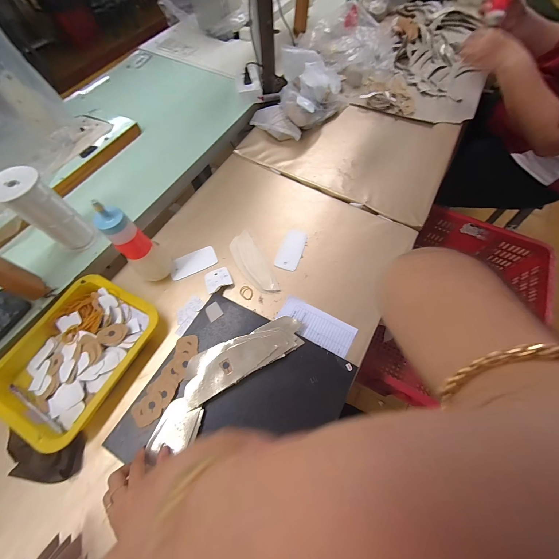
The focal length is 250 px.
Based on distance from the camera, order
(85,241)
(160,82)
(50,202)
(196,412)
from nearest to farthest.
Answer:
(196,412), (50,202), (85,241), (160,82)

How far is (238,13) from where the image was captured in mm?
844

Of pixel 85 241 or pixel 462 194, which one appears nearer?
pixel 85 241

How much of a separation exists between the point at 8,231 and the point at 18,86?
31.9 cm

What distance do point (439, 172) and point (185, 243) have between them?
650 millimetres

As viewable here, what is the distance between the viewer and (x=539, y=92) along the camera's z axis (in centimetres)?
59.7

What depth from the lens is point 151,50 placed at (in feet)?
2.865

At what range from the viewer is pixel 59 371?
440 millimetres

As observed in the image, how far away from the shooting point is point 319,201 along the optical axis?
0.622m

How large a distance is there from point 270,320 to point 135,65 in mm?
991

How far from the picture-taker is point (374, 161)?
0.668 m

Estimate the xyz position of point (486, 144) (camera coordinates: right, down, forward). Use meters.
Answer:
(0.688, -0.448, 0.839)

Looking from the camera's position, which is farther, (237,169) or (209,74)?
(209,74)

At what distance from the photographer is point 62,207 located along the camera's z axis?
0.483 m

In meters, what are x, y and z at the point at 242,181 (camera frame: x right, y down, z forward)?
(-0.096, -0.252, 0.648)

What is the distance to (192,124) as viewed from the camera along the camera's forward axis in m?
0.740

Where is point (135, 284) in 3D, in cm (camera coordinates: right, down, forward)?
(-30.5, 1.0, 53.4)

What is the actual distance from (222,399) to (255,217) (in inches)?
15.41

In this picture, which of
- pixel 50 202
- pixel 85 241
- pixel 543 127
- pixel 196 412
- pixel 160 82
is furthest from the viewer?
pixel 160 82

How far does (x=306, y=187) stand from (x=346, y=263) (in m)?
0.235

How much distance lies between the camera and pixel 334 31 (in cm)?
82.8

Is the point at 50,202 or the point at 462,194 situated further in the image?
the point at 462,194

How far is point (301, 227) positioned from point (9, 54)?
28.14 inches
